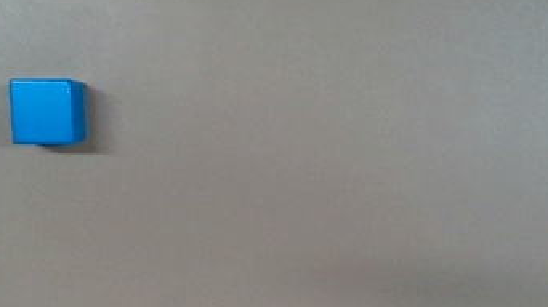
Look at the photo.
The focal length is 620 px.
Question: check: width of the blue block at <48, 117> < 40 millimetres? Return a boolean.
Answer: False

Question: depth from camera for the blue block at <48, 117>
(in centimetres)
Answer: I'd estimate 48.1 centimetres.

